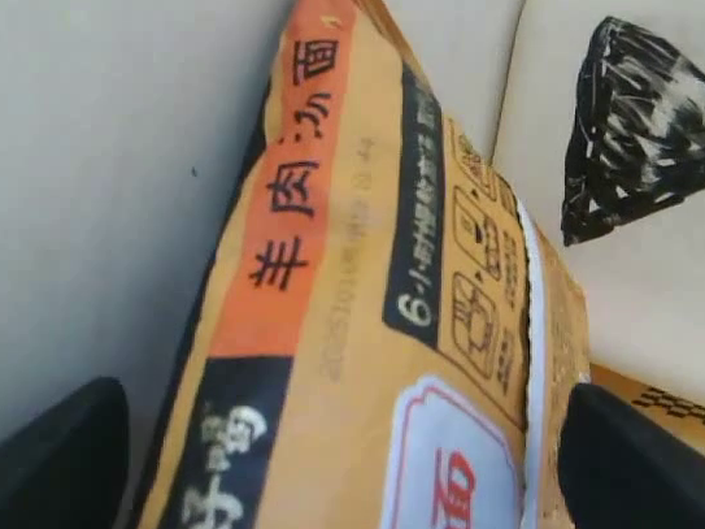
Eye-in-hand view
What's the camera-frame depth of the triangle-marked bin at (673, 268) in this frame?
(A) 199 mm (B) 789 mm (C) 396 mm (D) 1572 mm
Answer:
A
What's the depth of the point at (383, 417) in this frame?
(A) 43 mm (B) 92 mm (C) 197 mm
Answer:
B
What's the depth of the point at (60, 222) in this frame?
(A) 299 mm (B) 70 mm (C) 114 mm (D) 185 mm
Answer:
C
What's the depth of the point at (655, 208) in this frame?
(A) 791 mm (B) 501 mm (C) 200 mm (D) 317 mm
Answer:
C
